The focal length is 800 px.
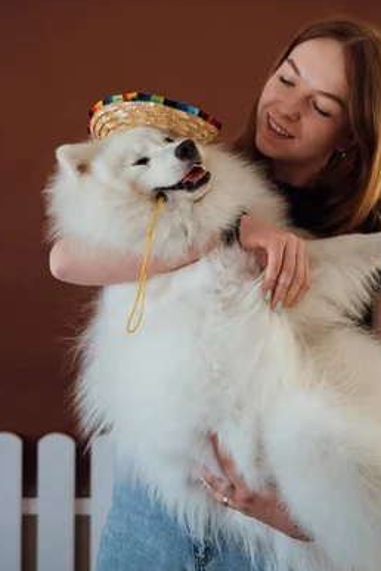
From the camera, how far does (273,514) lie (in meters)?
1.16

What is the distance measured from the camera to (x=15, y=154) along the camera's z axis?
2.23 m

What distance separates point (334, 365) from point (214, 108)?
115 centimetres

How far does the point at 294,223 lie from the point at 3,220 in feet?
3.48

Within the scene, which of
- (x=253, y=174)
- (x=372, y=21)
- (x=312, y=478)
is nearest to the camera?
(x=312, y=478)

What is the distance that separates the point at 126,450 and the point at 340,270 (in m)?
0.46

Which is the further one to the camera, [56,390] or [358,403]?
[56,390]

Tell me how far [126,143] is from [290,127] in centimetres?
31

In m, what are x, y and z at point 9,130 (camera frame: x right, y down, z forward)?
(-0.51, -0.43, 2.23)

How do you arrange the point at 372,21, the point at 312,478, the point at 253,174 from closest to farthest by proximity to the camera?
1. the point at 312,478
2. the point at 253,174
3. the point at 372,21

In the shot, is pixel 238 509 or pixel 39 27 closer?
pixel 238 509

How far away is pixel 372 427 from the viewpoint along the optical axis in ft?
3.80

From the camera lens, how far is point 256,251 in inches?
51.2

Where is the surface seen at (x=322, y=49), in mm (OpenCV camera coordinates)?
(233, -417, 1392)

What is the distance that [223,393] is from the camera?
3.90 ft

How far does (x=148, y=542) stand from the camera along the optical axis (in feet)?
4.14

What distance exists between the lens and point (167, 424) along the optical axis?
1199 millimetres

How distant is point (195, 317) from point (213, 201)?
22cm

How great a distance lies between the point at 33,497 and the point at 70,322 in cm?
51

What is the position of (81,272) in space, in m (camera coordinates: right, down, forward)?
(-0.18, -0.02, 1.30)

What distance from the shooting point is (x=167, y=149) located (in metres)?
1.26

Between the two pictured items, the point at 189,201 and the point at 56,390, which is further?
the point at 56,390

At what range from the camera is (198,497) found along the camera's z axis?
3.98 ft
